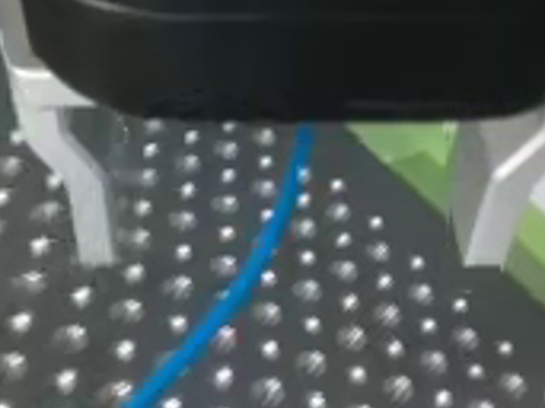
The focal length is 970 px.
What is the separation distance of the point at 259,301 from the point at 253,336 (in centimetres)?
1.4

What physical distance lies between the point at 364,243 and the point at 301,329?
5.3 centimetres

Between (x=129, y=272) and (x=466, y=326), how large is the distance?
0.116 metres

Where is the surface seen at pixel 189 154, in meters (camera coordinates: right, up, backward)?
(-0.028, 0.017, -0.325)

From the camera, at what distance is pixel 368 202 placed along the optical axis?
349 mm

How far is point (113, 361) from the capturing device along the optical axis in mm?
251

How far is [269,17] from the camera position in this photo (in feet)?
0.268

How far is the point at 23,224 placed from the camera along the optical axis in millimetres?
271

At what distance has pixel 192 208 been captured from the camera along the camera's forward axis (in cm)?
30.6

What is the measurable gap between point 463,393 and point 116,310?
111 mm

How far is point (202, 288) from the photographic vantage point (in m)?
0.284

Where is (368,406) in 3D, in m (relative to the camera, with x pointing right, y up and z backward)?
(0.027, -0.058, -0.278)

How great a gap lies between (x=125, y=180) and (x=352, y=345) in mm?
87

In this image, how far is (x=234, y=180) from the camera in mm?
326

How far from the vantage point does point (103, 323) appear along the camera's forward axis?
258 millimetres

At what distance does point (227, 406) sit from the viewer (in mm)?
257

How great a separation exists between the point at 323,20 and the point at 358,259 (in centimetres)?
24.5

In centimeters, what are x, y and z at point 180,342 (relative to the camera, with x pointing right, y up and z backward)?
(-2.5, -3.8, -26.5)
